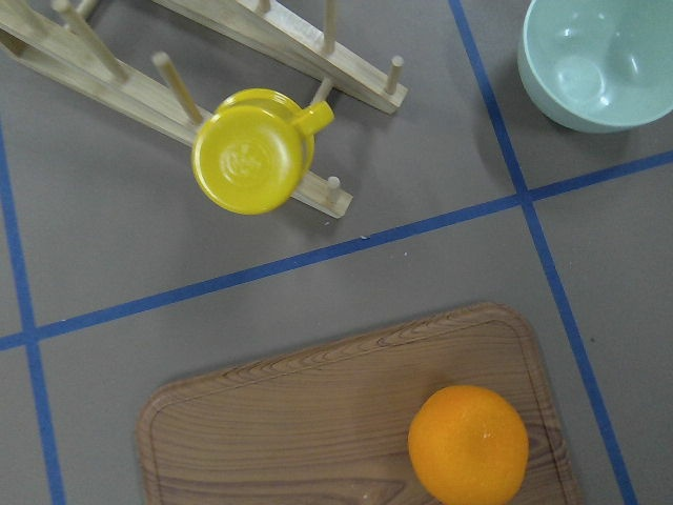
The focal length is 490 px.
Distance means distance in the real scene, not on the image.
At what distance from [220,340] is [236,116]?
0.572ft

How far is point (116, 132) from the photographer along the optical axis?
39.8 cm

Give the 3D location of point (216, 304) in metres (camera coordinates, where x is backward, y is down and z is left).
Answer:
(-0.378, 0.039, 0.093)

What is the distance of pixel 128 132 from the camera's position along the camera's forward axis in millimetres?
398

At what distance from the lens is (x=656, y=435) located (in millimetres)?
371

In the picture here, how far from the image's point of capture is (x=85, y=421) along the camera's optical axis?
36.2 centimetres

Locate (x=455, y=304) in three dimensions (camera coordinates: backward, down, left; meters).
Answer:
(-0.383, 0.039, -0.094)

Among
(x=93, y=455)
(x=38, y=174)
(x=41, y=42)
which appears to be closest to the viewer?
(x=41, y=42)

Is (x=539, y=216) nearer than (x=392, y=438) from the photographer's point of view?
No

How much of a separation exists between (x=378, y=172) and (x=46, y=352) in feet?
0.958

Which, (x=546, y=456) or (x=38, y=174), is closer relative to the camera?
(x=546, y=456)

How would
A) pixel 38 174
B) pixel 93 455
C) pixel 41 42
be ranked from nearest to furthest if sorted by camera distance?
1. pixel 41 42
2. pixel 93 455
3. pixel 38 174

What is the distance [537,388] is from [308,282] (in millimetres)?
191

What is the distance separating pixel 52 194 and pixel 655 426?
50.4cm

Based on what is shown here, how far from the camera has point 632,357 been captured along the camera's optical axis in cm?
37.9

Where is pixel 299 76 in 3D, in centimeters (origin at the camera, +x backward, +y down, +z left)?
(-40.9, -14.9, 3.1)

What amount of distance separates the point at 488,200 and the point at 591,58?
148mm

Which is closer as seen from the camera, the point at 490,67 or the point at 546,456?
the point at 546,456

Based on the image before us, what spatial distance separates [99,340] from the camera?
37.1 cm

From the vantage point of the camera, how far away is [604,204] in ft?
1.312

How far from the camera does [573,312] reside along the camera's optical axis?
384 mm

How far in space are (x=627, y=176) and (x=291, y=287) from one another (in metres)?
0.292

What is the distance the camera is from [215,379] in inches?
14.02
